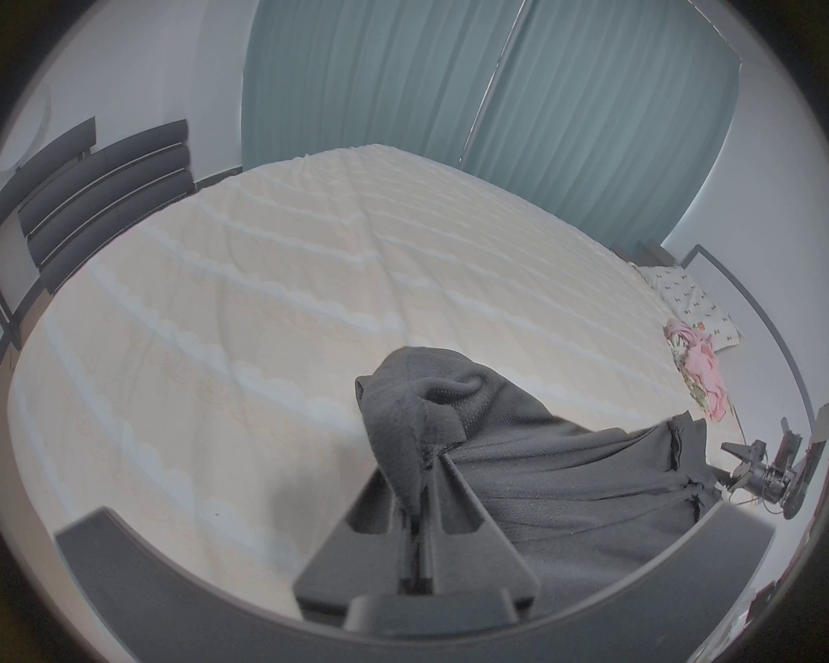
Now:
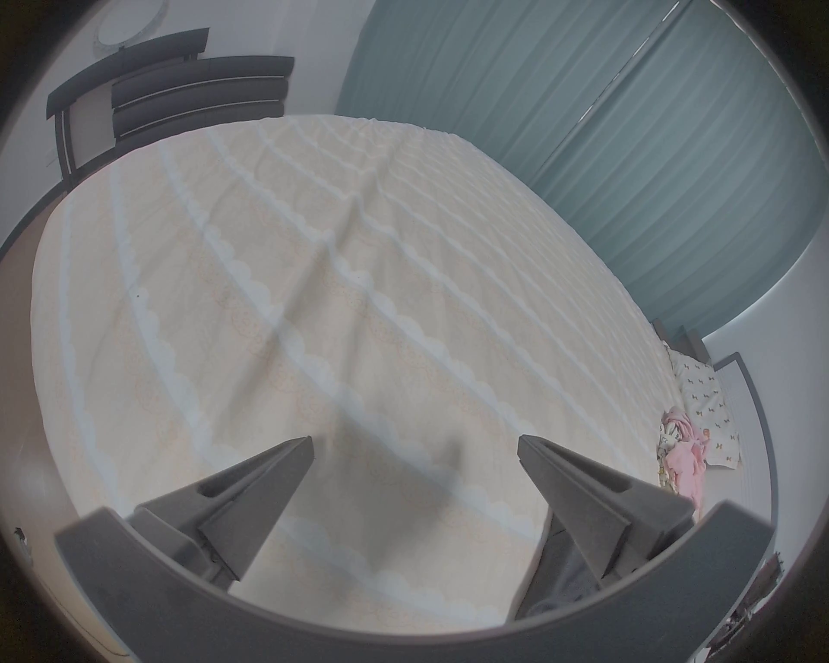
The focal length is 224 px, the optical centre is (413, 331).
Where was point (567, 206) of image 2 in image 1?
[501, 175]
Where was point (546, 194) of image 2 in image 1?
[479, 171]
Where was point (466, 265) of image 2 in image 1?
[497, 285]
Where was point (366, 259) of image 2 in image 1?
[436, 327]
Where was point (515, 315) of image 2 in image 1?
[551, 314]
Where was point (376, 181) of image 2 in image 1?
[369, 226]
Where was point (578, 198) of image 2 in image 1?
[508, 164]
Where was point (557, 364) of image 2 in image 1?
[594, 339]
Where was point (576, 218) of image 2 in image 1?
[512, 183]
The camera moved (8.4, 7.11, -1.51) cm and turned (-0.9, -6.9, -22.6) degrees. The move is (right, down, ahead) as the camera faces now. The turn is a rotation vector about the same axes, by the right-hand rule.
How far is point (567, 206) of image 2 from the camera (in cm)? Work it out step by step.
In image 1: (501, 175)
Lens distortion: too large to triangulate
Depth ≈ 106.0 cm
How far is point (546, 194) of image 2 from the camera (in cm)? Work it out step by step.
In image 1: (479, 171)
Lens distortion: too large to triangulate
Depth ≈ 108.7 cm
